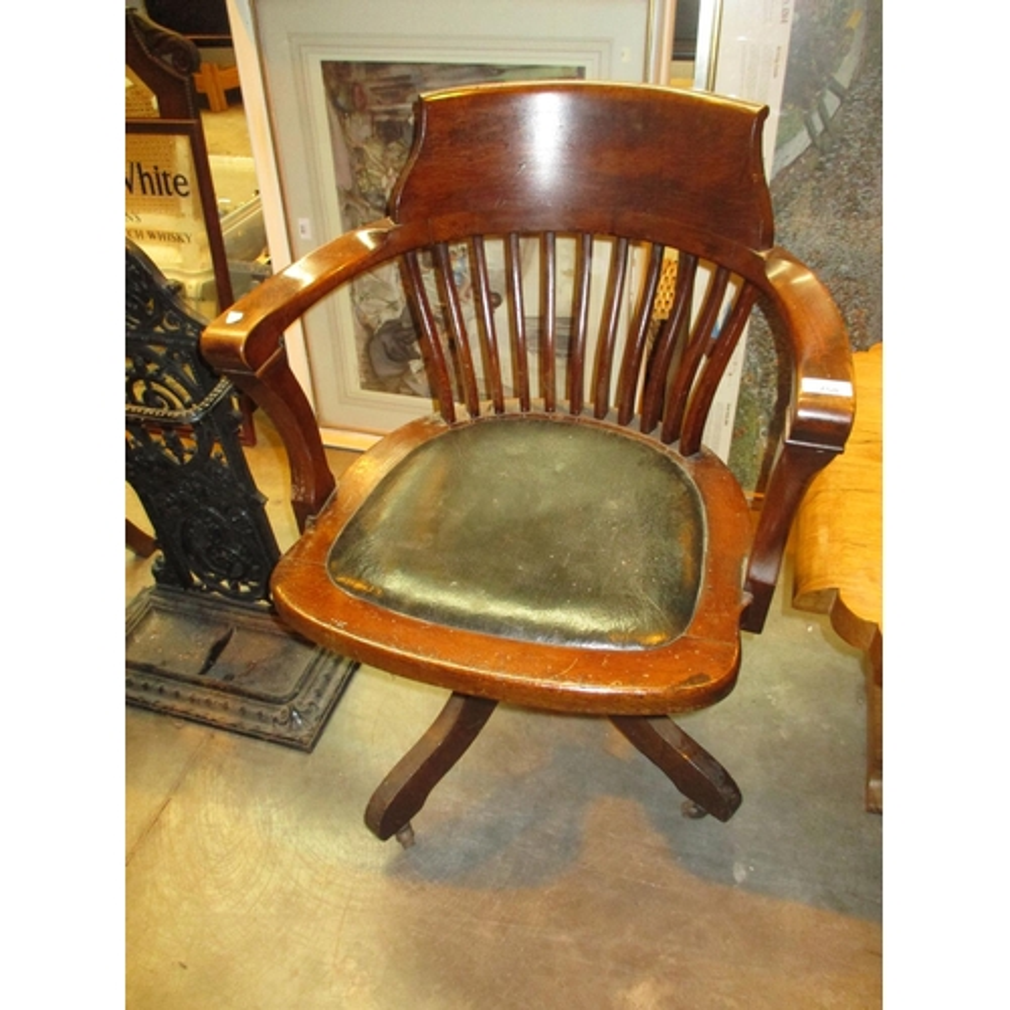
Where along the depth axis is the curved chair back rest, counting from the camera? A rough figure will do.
1.3 m.
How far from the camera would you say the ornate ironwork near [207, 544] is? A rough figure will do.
1.6 m.
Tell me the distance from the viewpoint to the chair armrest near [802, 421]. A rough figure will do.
1.0 m.
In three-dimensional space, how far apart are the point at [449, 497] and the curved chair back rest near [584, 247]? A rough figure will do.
0.3 m.
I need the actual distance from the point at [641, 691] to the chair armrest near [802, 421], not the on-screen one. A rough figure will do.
0.3 m.
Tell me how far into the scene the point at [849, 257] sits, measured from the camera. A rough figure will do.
1.6 m.
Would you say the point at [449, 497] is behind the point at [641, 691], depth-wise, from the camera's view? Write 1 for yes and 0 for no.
1
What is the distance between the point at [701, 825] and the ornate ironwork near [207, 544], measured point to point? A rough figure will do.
0.8 m.
